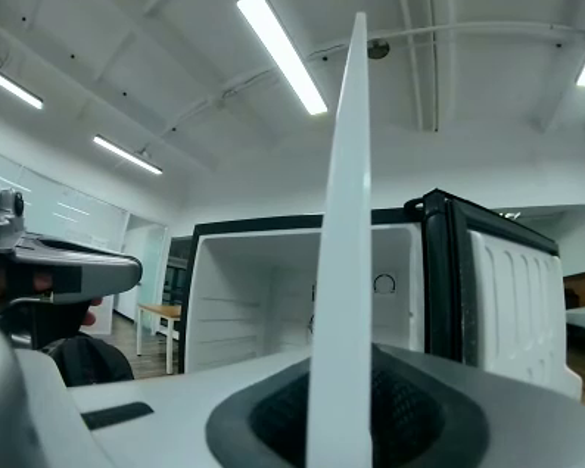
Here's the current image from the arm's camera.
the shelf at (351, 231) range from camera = 0.07 m
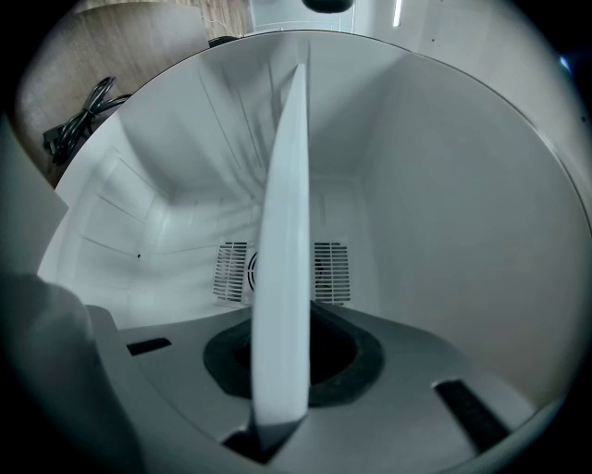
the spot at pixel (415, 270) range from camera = 0.13 m
